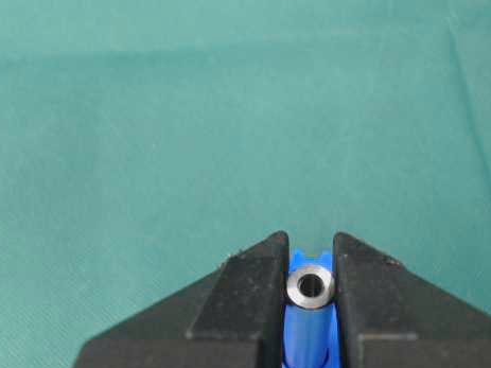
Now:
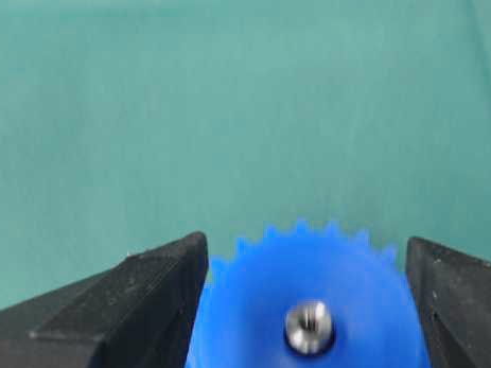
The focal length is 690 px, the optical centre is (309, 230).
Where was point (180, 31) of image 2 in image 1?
[186, 73]
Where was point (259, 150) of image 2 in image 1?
[258, 183]
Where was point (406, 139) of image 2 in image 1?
[394, 174]
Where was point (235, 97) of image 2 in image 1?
[237, 134]
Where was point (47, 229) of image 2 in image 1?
[63, 256]
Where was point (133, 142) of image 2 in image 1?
[142, 176]
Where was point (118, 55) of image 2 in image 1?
[129, 95]
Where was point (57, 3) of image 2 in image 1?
[73, 47]
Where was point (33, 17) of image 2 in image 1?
[50, 60]
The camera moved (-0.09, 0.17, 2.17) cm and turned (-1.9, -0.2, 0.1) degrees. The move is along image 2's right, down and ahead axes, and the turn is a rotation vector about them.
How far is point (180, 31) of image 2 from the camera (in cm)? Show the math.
In image 1: (186, 73)
Lens distortion: small
Corrected for the turn = (186, 73) rotated by (1.9, 0.2, -0.1) degrees = (187, 49)
Shift in y = 49 - 31 = 18 px
Pixels from centre = 49 - 230 = -181 px
Depth = (focal length * move down - pixels from centre * move ahead) / shift = (690 * 0.17 - (-181) * 2.17) / 18 = (117.3 - (-392.77)) / 18 = 510.07 / 18 = 28.3 cm
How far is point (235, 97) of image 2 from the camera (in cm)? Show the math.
In image 1: (237, 134)
Lens distortion: small
Corrected for the turn = (237, 134) rotated by (1.9, 0.2, -0.1) degrees = (239, 111)
Shift in y = 111 - 97 = 14 px
Pixels from centre = 111 - 230 = -119 px
Depth = (focal length * move down - pixels from centre * move ahead) / shift = (690 * 0.17 - (-119) * 2.17) / 14 = (117.3 - (-258.23)) / 14 = 375.53 / 14 = 26.8 cm
